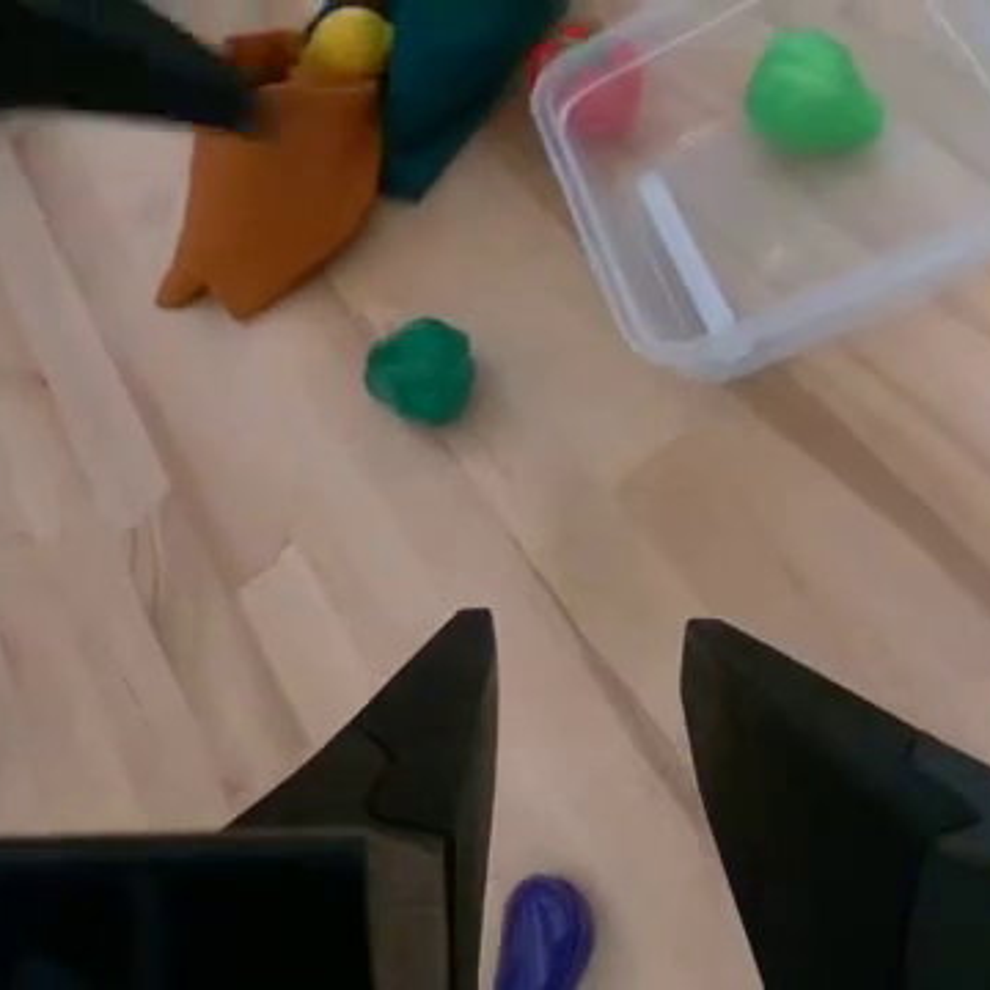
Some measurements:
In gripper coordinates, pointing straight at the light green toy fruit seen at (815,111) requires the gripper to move up.
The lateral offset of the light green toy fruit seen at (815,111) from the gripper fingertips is 5 inches right.
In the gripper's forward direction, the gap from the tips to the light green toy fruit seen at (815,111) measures 13 inches.
